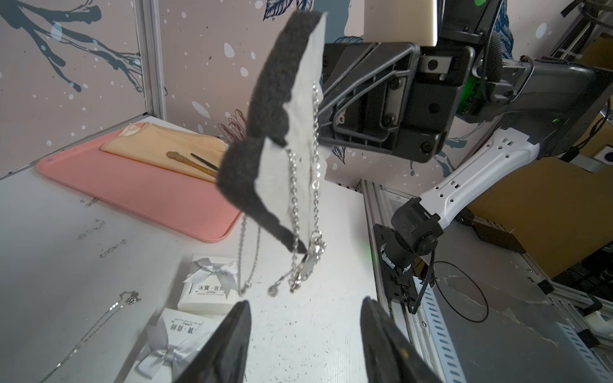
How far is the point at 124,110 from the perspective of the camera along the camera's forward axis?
2.040 ft

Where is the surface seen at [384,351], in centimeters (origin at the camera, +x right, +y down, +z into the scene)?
(2.6, 5.0, 7.0)

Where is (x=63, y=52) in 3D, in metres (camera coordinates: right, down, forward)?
(-0.502, -0.262, 0.445)

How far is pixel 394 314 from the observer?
0.405m

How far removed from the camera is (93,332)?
0.264 meters

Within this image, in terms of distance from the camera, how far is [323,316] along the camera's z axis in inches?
14.30

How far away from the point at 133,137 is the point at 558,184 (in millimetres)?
1328

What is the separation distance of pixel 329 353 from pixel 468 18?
0.406m

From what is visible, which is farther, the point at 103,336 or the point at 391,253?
the point at 391,253

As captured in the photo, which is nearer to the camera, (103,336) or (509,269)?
(103,336)

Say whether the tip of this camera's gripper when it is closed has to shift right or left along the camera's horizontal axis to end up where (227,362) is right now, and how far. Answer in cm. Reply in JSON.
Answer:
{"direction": "left", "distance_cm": 2.5}

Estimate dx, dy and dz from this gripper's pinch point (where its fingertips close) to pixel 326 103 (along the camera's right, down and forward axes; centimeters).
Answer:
(1.0, -9.0, 1.3)

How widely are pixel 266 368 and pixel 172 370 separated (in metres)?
0.114

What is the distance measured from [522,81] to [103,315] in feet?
1.895

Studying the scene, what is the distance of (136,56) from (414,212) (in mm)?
817

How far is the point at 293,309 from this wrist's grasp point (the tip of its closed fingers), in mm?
297

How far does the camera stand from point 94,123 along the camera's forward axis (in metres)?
0.545

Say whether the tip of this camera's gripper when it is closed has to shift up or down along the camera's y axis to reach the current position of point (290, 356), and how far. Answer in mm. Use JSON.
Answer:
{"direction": "down", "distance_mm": 176}

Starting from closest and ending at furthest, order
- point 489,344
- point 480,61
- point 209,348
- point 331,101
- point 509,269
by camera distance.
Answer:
point 209,348 → point 331,101 → point 480,61 → point 489,344 → point 509,269

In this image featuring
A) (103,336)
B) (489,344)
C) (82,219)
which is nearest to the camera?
(103,336)

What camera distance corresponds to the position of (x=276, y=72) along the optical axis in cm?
6.8

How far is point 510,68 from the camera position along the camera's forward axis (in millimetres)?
231

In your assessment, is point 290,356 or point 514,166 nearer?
point 290,356

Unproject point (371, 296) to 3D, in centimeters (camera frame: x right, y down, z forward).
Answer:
(13.0, 20.0, 42.1)

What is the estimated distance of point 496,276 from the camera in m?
0.579

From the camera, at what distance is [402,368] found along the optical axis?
0.061m
